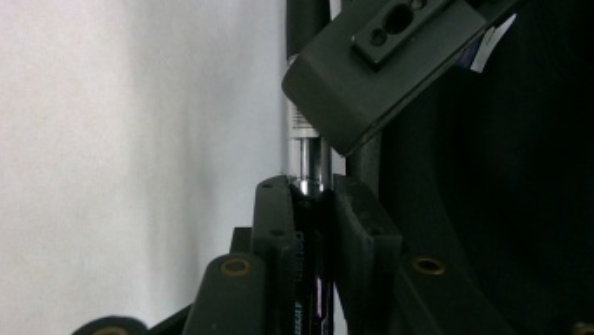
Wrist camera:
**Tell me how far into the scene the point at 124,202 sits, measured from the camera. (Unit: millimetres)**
approximately 130 millimeters

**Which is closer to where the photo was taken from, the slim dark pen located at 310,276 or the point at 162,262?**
the slim dark pen located at 310,276

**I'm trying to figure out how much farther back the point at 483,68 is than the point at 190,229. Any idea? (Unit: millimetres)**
approximately 128 millimeters

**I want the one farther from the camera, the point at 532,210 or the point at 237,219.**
the point at 532,210

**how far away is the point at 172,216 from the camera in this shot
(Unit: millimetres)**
approximately 136 millimeters

